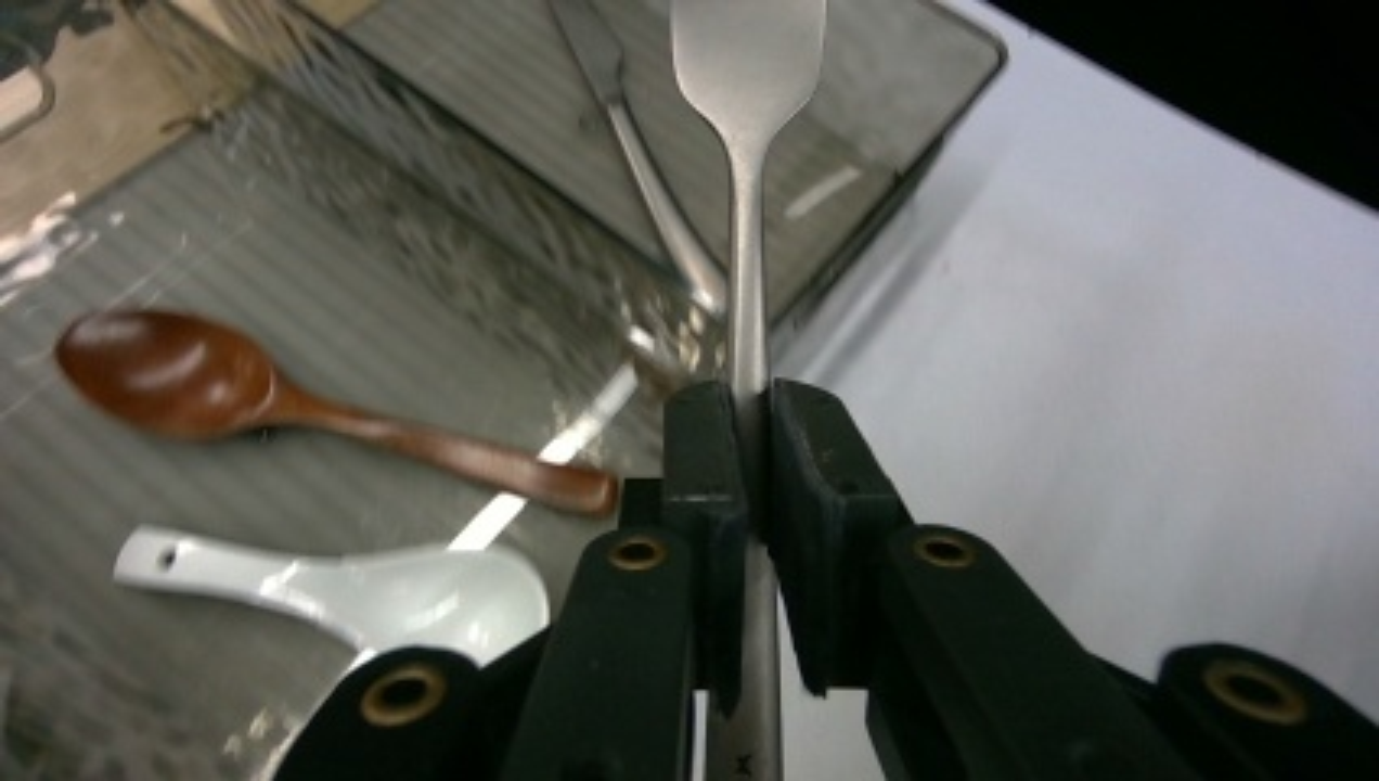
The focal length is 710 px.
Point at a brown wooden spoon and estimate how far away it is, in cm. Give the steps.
Position in the image: (242, 392)
Edge pixels: (61, 336), (601, 516)
Size in pixels = sqrt((601 - 61)^2 + (516 - 336)^2) = 569 px
True size: about 17.9 cm
Depth = focal length * true size / size in pixels = 710 * 17.9 / 569 = 22.3 cm
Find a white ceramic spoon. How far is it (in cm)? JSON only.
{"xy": [356, 587], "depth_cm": 21.0}
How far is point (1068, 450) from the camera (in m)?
0.272
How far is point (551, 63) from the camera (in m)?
0.318
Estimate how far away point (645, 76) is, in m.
0.321
